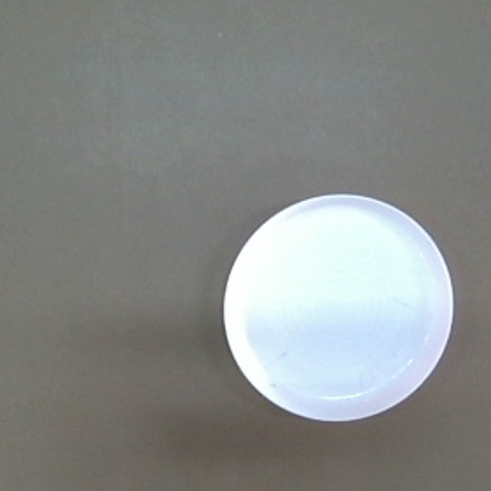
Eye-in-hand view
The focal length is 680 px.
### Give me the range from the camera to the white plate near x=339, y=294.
approx. 55.5 centimetres

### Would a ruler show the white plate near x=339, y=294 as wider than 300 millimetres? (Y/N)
N

